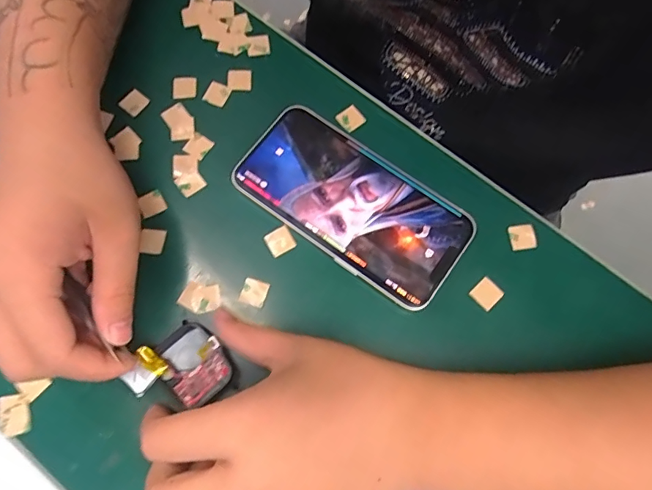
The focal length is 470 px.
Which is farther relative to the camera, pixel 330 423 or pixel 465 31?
pixel 465 31

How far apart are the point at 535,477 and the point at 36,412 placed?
260 mm

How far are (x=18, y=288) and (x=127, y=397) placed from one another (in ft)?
0.32

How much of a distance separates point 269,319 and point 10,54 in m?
0.20

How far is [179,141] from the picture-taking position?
0.31 metres

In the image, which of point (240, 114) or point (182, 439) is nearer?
point (182, 439)

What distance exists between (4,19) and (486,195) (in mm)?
297

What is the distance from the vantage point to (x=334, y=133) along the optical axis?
11.98 inches

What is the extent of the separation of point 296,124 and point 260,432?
0.19 metres

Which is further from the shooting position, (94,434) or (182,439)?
(94,434)

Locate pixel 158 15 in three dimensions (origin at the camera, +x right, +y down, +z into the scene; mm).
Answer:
(-119, -163, 331)

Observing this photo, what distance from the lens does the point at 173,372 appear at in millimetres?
260

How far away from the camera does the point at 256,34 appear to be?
0.33 metres

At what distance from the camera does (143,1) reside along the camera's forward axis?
326 millimetres

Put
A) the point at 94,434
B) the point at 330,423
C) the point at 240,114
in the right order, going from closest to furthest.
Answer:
the point at 330,423, the point at 94,434, the point at 240,114

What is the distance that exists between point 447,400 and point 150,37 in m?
0.30

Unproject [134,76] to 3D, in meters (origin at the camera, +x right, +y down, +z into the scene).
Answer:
(-0.131, -0.115, 0.318)

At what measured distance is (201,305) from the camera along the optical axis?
27.8 centimetres

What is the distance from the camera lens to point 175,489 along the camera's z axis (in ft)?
0.68

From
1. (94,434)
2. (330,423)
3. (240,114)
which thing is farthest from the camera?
(240,114)

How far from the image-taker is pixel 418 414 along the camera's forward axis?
0.21 metres

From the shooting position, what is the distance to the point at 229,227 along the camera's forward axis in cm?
29.5

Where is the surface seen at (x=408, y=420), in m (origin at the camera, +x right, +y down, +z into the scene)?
(0.037, 0.078, 0.207)
